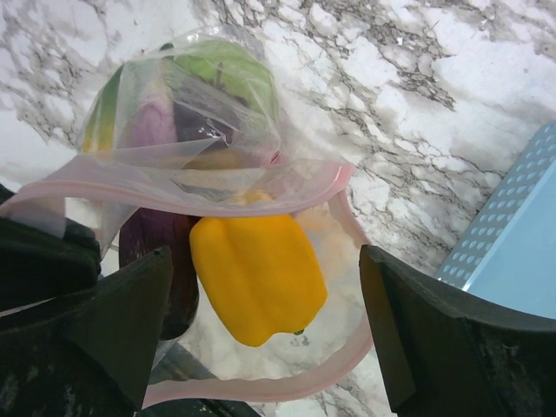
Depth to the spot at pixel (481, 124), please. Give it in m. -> around 0.347m
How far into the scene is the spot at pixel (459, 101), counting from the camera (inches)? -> around 13.7in
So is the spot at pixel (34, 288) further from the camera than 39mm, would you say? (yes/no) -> yes
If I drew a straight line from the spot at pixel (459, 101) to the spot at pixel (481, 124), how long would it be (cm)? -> around 3.3cm
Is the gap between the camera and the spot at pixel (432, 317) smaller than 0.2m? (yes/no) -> yes
